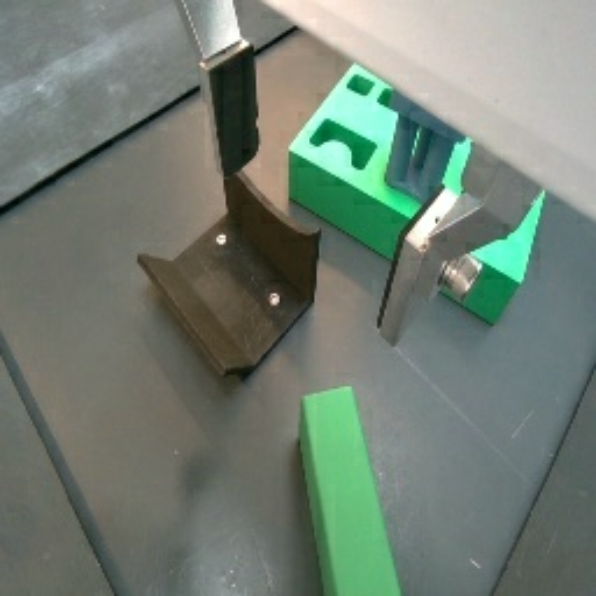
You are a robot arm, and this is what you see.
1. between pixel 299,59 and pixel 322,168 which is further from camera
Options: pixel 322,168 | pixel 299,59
pixel 299,59
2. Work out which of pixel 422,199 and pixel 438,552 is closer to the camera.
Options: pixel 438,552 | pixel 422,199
pixel 438,552
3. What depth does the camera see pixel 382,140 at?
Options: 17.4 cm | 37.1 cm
37.1 cm
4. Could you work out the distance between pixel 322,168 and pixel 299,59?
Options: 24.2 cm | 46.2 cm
24.2 cm
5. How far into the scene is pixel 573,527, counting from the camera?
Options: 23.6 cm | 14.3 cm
23.6 cm
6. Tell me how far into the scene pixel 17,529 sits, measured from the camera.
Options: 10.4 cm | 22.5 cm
22.5 cm
